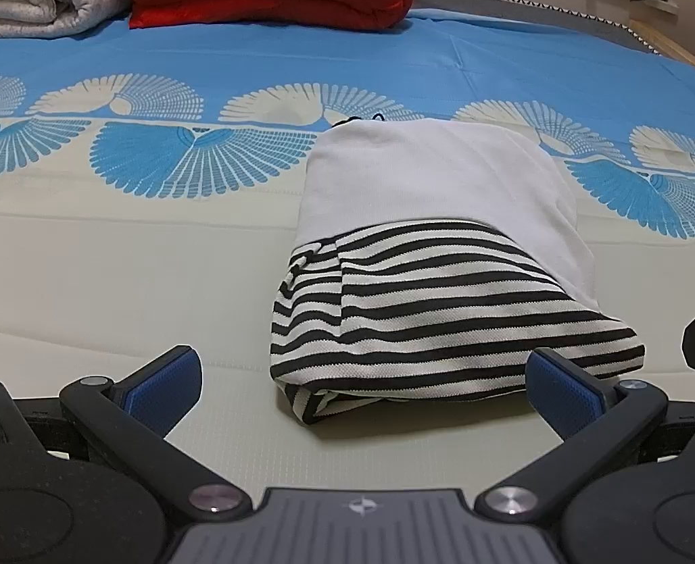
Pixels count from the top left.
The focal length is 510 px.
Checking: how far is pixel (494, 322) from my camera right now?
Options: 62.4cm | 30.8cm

30.8cm

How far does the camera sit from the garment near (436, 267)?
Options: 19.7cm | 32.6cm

32.6cm

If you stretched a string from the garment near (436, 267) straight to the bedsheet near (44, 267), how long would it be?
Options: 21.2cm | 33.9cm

33.9cm

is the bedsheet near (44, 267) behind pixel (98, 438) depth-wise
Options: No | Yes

Yes

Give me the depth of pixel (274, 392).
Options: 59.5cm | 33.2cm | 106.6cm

33.2cm

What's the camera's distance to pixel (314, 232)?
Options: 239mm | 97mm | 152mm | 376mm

376mm

